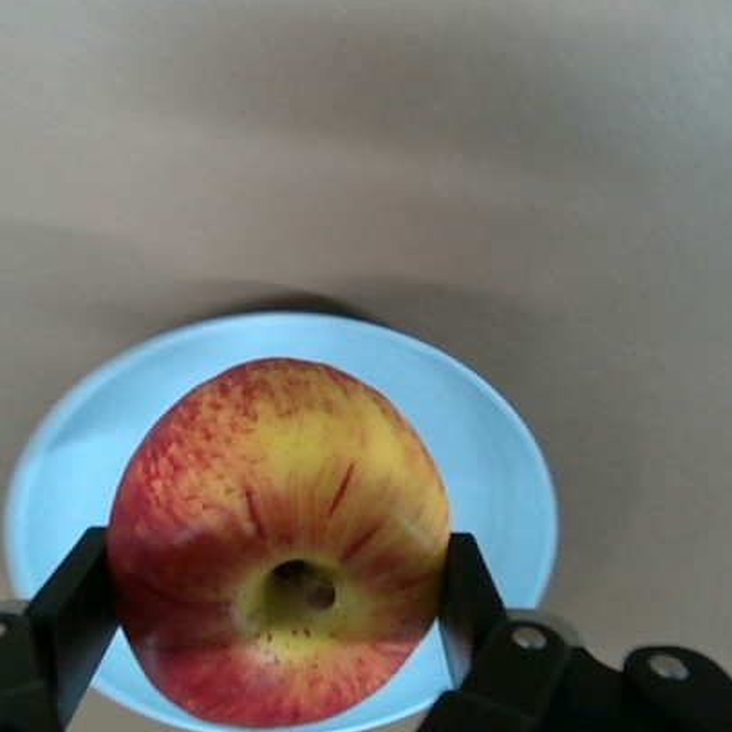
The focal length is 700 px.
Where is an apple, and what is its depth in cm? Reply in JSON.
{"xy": [275, 543], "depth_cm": 11.8}
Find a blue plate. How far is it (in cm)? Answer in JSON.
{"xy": [75, 458], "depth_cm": 24.7}
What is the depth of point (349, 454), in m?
0.12
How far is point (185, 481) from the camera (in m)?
0.12
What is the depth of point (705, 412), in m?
0.27
